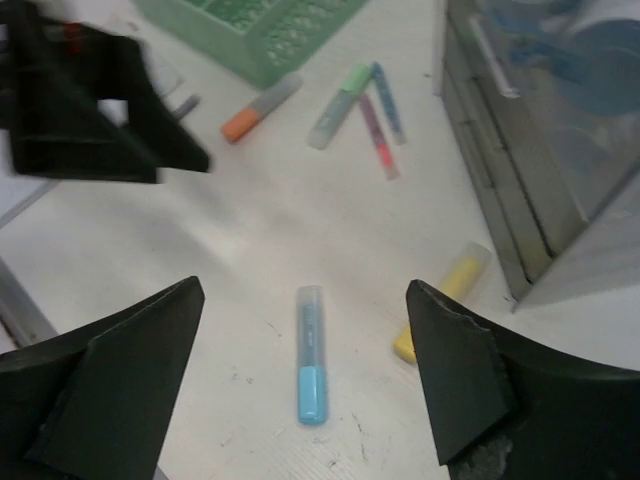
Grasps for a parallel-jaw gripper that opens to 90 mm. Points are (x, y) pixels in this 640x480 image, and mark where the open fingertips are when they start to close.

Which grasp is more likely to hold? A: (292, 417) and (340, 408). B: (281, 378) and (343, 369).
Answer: B

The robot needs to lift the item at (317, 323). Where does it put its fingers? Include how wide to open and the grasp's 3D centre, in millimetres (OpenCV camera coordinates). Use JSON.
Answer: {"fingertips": [[282, 378], [341, 357]], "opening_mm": 55, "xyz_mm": [-7, 106, 341]}

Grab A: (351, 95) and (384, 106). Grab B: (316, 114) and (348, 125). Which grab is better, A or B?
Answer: B

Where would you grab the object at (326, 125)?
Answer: [[330, 96], [361, 107]]

